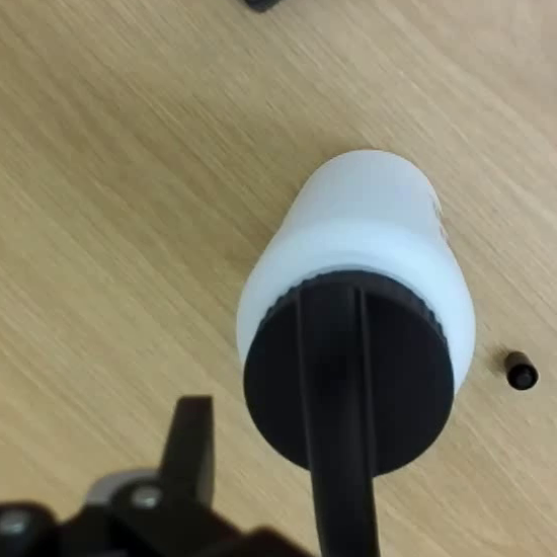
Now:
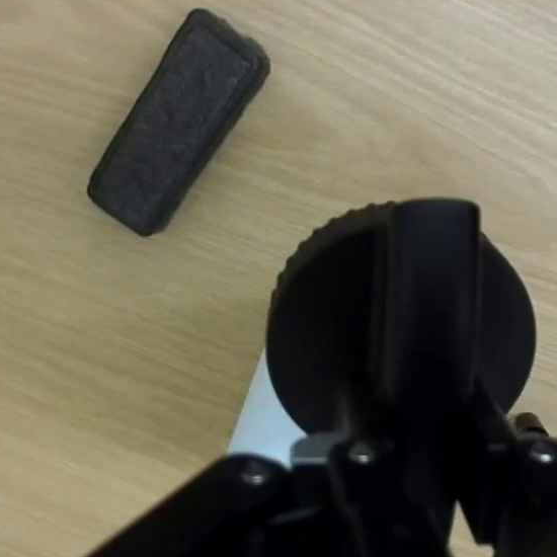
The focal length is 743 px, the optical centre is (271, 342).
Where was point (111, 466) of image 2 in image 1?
[91, 241]
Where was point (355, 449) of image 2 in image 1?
on the gripper
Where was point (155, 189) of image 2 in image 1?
out of view
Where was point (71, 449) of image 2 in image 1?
[57, 205]
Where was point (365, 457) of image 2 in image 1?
on the gripper
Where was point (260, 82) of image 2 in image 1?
out of view
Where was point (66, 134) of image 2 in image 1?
out of view
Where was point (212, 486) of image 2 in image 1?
on the gripper
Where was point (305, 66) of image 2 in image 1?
out of view
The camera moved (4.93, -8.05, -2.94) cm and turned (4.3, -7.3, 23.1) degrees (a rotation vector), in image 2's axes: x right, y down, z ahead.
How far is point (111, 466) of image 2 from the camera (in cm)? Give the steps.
In image 1: (91, 241)
Lens distortion: small
Without the rotation = (91, 241) rotated by (-4.3, 7.3, -23.1) degrees = (174, 355)
Shift in y = 355 - 466 = -111 px
Pixels from centre = 355 - 342 = 13 px
Depth = (focal length * move down - pixels from centre * move ahead) / shift = (743 * (-8.05) - 13 * (-2.94)) / (-111) = (-5981.15 - (-38.22)) / (-111) = -5942.93 / (-111) = 53.5 cm
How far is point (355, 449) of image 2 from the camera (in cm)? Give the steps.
In image 1: it moves with the camera, so can't triangulate
Estimated depth: about 12.8 cm
